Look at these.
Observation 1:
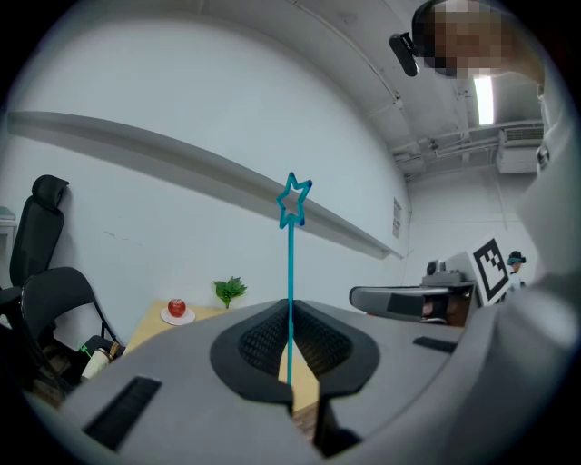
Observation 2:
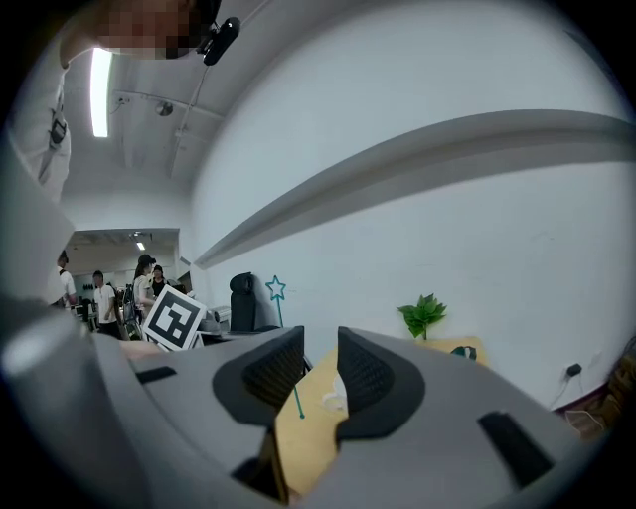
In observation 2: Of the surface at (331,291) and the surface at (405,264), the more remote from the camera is the surface at (331,291).
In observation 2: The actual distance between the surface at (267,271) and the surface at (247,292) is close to 0.24 m.
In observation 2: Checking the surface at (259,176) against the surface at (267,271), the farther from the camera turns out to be the surface at (267,271).
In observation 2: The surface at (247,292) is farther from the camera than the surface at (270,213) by 0.17 m.
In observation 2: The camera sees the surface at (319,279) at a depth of 0.82 m.
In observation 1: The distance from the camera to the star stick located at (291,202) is 0.97 m.
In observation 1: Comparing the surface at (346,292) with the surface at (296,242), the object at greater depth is the surface at (346,292).
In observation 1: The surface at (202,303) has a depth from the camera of 0.65 m.
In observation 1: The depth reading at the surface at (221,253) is 0.72 m.
